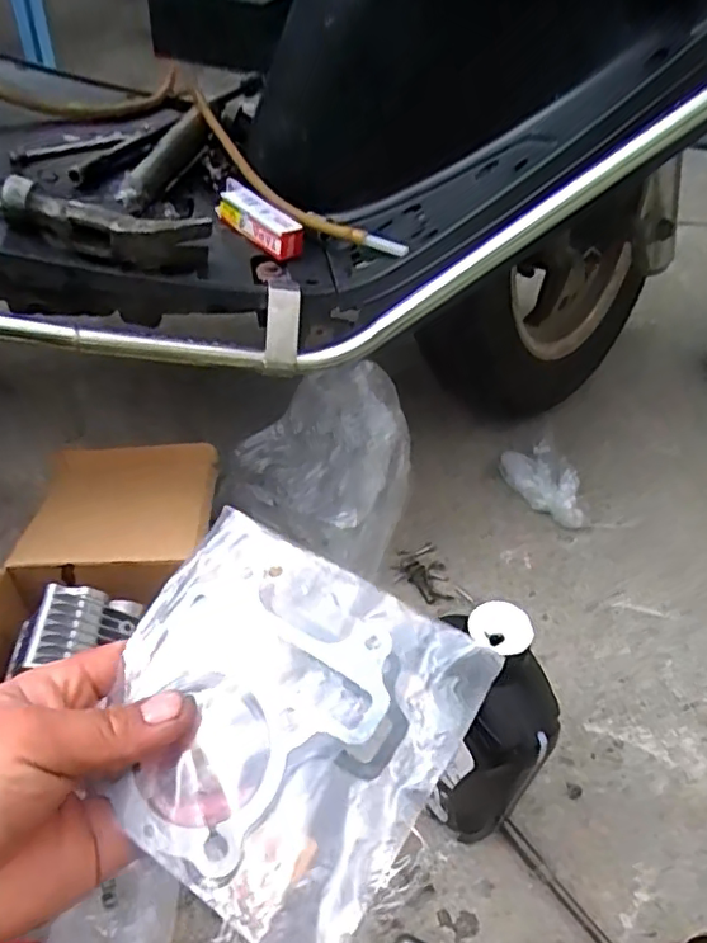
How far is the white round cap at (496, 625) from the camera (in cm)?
41.3
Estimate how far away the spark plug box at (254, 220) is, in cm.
60.4
